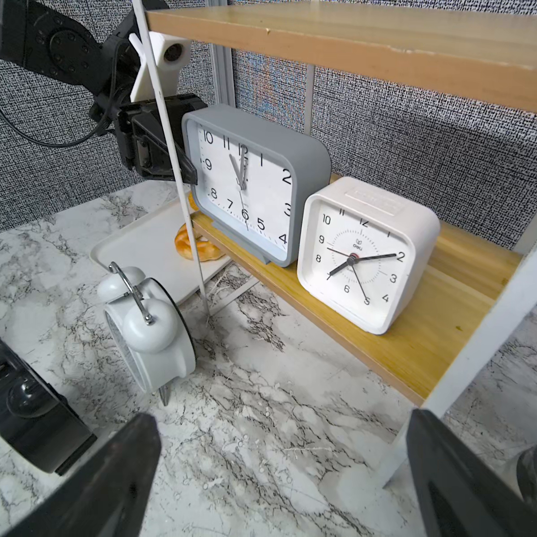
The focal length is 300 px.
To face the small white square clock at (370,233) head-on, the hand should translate 6 cm to the right and 1 cm up.
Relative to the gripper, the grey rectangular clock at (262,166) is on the left.
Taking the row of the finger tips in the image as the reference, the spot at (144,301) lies above it.
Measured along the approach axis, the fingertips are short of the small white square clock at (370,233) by 13 cm.
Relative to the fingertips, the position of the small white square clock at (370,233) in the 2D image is higher.
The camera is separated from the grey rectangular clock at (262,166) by 25 cm.
